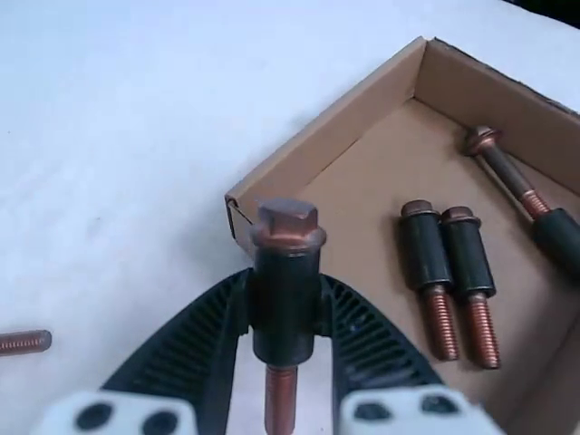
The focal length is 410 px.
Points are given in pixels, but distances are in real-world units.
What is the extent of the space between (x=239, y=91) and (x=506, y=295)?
0.198m

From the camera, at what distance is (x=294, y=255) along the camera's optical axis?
0.377 ft

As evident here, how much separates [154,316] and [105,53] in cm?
19.7

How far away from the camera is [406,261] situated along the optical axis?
209 millimetres

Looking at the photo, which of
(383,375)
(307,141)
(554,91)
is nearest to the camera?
(383,375)

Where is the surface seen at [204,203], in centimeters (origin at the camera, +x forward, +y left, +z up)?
(22.5, 5.1, 0.8)

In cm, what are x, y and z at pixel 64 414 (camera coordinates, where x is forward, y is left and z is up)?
(7.1, 4.0, -3.4)

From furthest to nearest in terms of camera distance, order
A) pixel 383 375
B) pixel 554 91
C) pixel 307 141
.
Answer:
pixel 554 91
pixel 307 141
pixel 383 375

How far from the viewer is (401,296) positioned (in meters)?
0.200

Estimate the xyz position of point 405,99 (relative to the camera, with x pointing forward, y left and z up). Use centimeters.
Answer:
(26.1, -6.9, 7.6)

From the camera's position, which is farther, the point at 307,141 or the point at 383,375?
the point at 307,141

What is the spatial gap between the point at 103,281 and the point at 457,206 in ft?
0.595

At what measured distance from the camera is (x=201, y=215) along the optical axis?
0.724ft

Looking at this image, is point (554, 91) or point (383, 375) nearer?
point (383, 375)

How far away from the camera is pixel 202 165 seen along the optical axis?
0.238 metres

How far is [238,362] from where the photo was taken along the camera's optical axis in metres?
0.183

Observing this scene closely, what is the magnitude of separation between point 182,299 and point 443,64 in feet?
0.636

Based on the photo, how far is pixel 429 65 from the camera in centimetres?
24.3

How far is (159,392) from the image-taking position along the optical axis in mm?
81

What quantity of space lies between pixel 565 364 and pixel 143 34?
32.3 centimetres

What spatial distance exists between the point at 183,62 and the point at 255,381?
0.215 m

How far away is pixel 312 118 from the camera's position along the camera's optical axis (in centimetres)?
26.0

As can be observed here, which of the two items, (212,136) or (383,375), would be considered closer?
(383,375)
